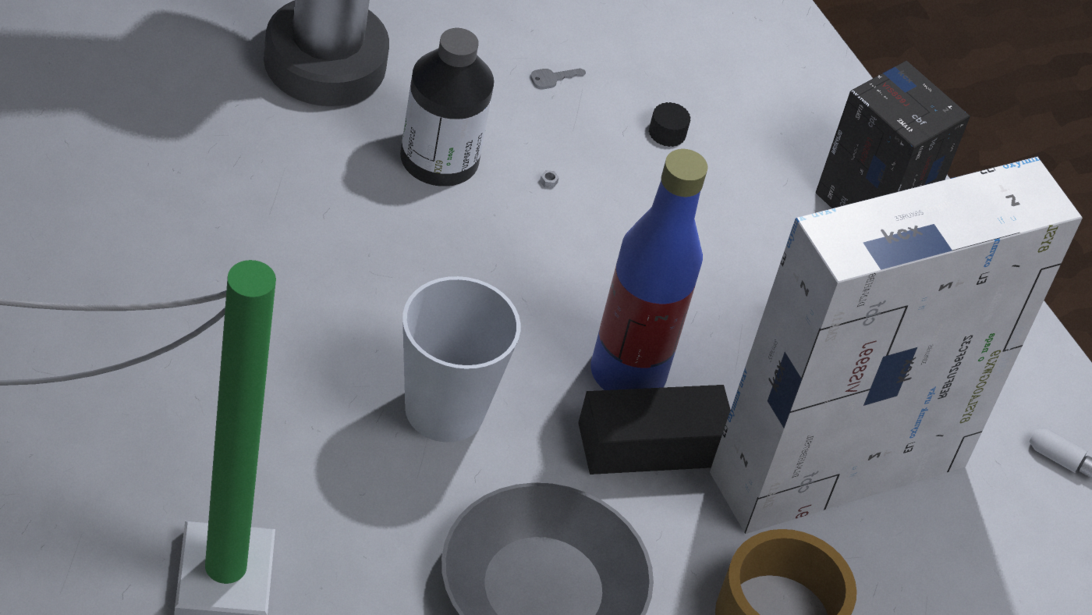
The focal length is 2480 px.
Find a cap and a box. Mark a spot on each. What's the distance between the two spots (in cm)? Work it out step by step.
Cap: pixel (669, 124), depth ≈ 205.1 cm
Box: pixel (889, 340), depth ≈ 169.0 cm
Gap in the image plane ≈ 21.8 cm
Depth gap = 205.1 − 169.0 = 36.1 cm
Distance = √(gap in the image plane² + depth gap²) = √(21.8² + 36.1²) = 42.2 cm
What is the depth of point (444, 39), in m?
1.917
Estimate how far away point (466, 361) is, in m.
1.851
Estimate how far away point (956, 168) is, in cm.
325.1
